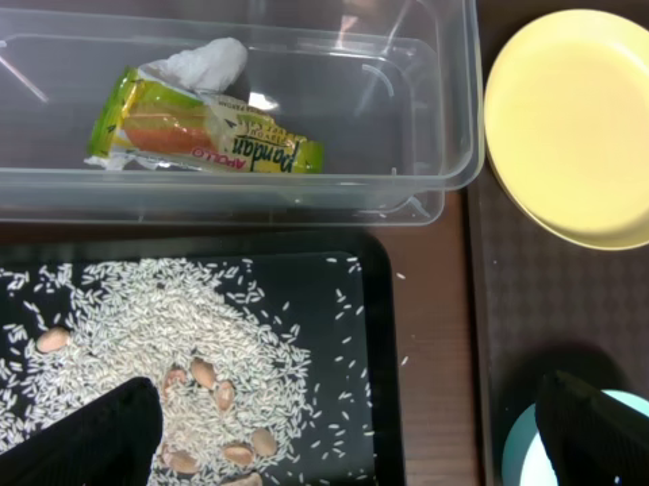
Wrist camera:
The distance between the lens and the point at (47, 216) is 28.5cm.
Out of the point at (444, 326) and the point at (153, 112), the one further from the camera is the point at (444, 326).
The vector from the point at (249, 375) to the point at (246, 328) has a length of 3.0cm.
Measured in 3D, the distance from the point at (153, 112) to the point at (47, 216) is 10.0cm.
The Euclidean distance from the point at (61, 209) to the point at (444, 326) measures 26.4cm.
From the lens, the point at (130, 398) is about 8.4cm away.
